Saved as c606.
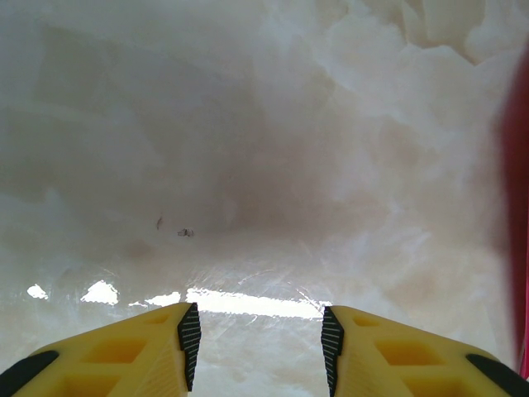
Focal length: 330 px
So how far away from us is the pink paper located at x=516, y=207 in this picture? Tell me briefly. Depth: 154 mm.
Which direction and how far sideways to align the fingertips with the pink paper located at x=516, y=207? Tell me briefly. 122 mm right to line up with the pink paper located at x=516, y=207.
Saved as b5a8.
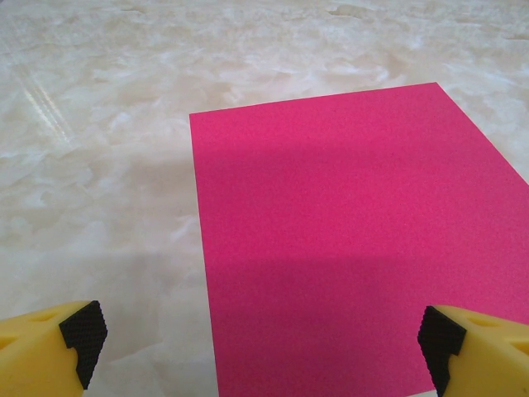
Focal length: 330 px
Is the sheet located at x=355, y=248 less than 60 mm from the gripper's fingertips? Nope
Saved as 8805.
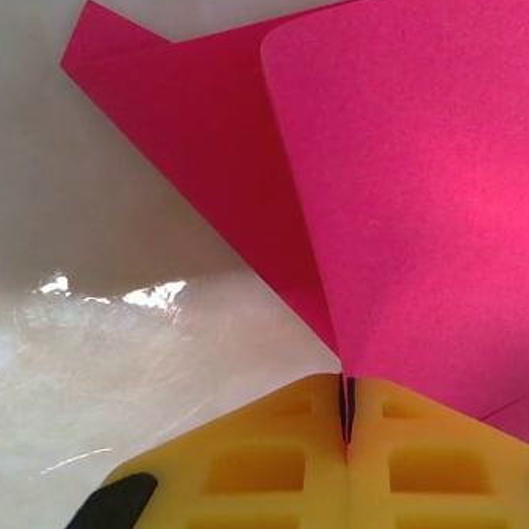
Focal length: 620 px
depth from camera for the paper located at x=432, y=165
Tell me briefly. Roughly 104 mm from the viewpoint.
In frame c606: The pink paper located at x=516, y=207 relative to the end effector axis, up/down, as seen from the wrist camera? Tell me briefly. Moving 2 mm up aligns it.
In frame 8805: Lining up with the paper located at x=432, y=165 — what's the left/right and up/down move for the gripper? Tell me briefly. Adjust 14 mm right and 29 mm up.
